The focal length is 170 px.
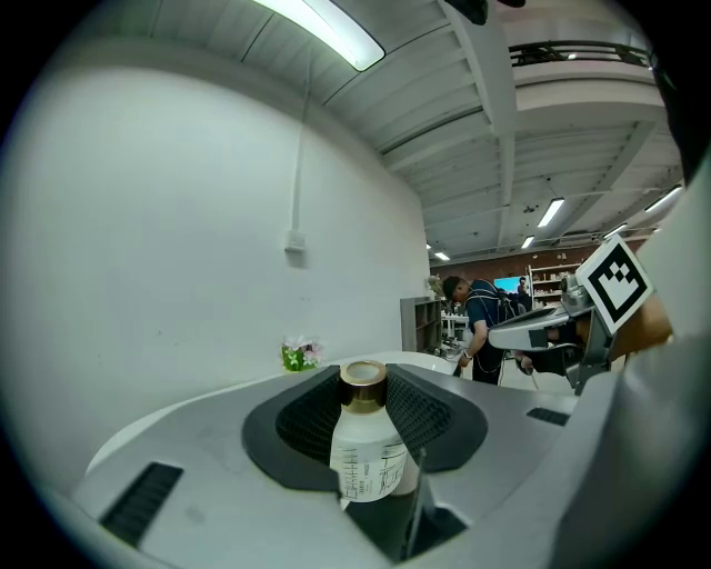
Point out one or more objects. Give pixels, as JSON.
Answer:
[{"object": "small white bottle", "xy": [366, 453]}]

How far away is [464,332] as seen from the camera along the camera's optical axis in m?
3.97

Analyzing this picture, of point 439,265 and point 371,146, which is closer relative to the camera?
point 371,146

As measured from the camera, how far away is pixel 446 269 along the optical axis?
198.69 inches

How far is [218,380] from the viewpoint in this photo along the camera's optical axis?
43.2 centimetres

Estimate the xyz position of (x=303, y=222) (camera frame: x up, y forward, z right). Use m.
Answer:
(0.297, 0.761, -0.261)

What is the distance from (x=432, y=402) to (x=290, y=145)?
1.10 meters

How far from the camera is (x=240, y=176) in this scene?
0.53 meters

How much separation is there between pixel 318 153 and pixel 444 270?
5.20 meters

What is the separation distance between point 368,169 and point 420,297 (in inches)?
53.73

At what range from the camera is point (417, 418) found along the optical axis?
0.07 m

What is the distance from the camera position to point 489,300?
121.4 centimetres

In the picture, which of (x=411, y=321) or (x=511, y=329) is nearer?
(x=511, y=329)

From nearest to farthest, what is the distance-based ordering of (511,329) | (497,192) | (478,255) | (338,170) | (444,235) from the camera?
(511,329) → (338,170) → (497,192) → (444,235) → (478,255)

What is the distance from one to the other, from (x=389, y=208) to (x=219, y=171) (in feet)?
4.22

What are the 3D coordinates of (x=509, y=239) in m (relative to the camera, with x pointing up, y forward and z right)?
(1.258, 3.681, 4.243)

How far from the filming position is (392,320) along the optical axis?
1.29 meters

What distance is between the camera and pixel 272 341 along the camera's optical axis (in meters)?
0.61
